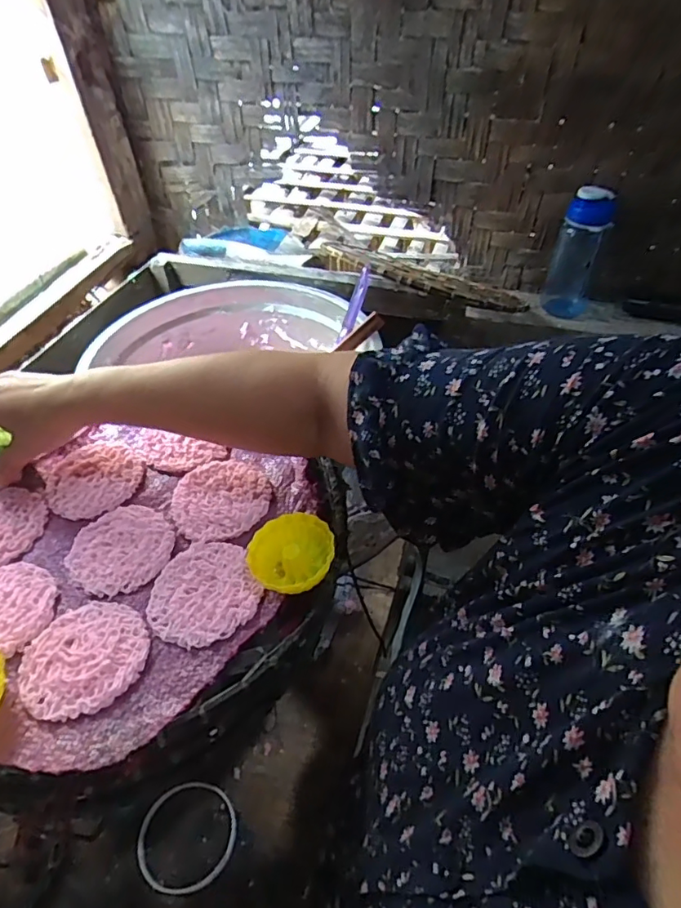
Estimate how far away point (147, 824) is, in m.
0.511
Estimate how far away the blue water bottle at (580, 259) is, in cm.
86.5
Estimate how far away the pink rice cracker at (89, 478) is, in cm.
47.1
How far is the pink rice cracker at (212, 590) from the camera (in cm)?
38.6
